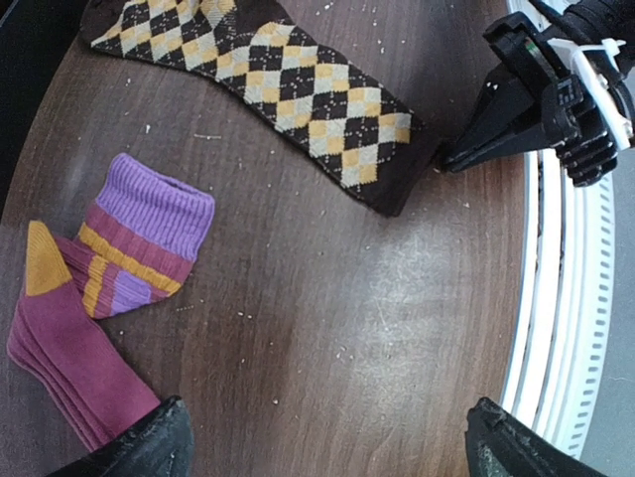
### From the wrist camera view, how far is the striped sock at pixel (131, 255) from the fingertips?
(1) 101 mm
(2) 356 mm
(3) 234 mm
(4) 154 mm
(4) 154 mm

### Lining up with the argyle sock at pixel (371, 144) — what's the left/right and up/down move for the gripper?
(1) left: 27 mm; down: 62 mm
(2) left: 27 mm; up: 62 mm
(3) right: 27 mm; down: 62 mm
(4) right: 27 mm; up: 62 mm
(4) right: 27 mm; up: 62 mm

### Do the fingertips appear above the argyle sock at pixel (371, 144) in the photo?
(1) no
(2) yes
(1) no

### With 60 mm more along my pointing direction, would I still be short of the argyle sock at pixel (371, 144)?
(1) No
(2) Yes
(2) Yes

